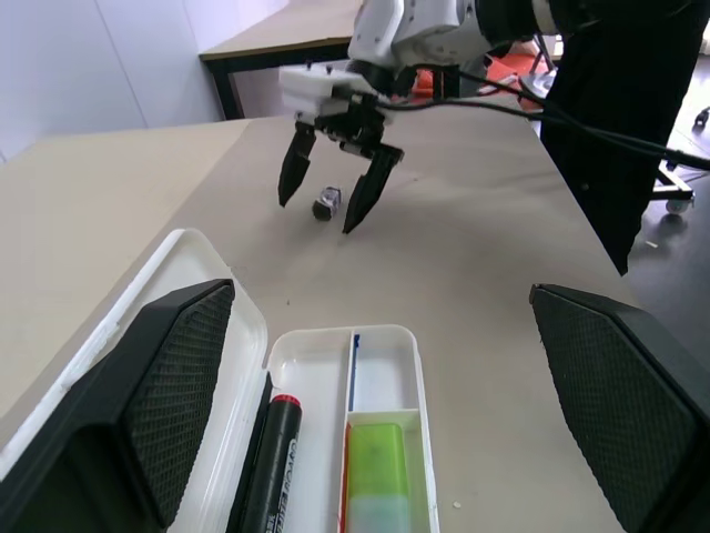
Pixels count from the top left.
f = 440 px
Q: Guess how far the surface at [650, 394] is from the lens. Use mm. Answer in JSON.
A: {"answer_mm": 63}
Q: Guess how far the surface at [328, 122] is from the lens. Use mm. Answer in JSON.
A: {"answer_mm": 361}
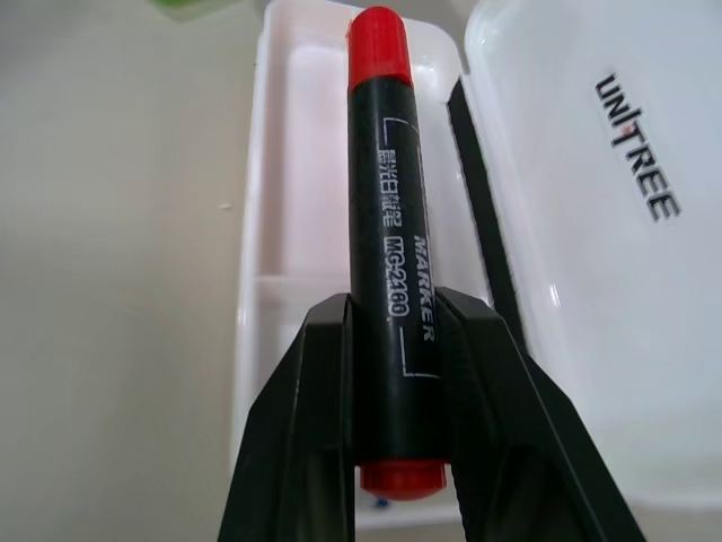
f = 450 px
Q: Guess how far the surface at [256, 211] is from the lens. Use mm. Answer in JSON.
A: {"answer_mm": 162}
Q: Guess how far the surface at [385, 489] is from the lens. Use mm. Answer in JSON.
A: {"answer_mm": 78}
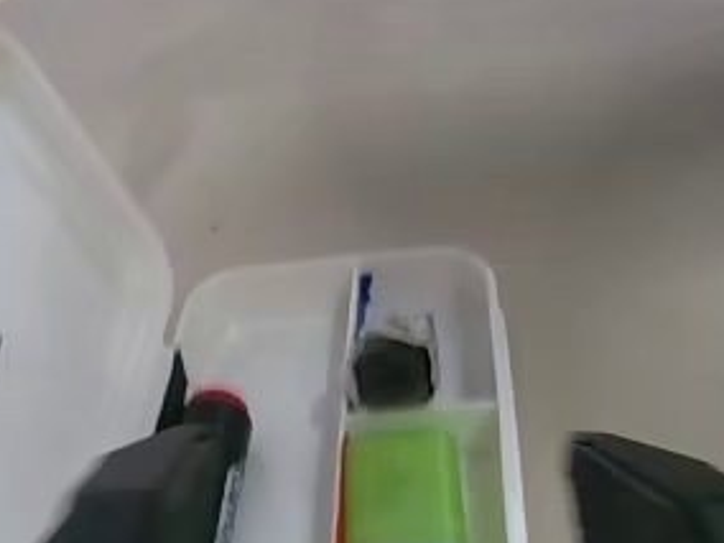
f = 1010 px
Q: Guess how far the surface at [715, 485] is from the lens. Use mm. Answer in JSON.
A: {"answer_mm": 79}
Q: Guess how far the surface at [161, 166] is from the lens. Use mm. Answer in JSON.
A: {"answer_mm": 369}
